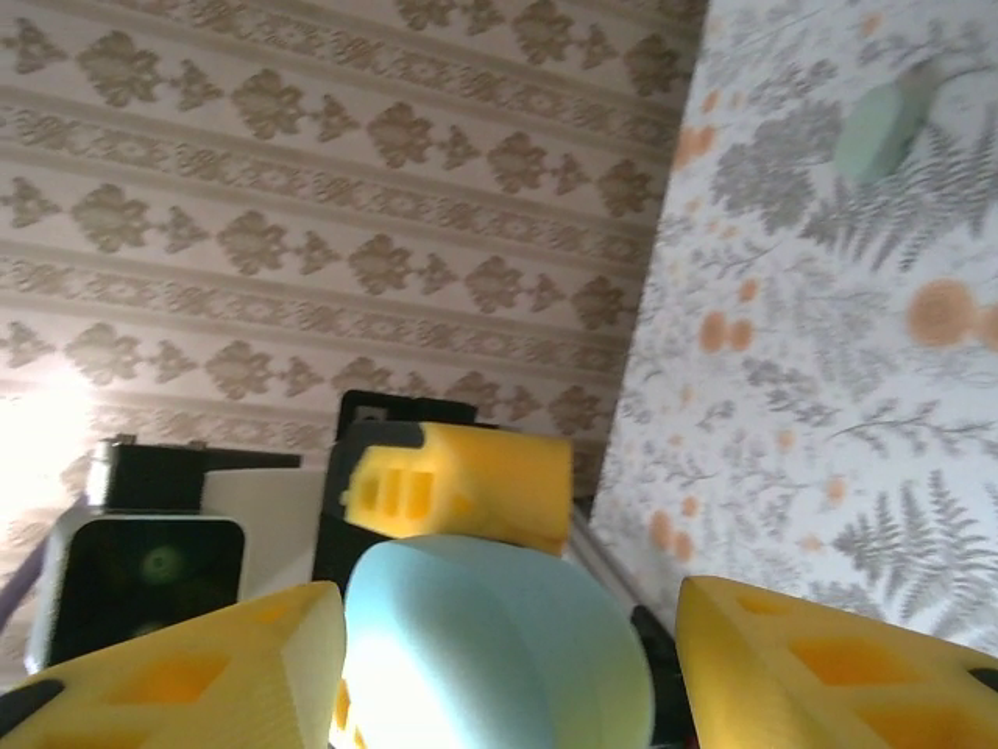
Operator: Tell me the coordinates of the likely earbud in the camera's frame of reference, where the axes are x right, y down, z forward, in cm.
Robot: (24.0, -15.9, 38.3)
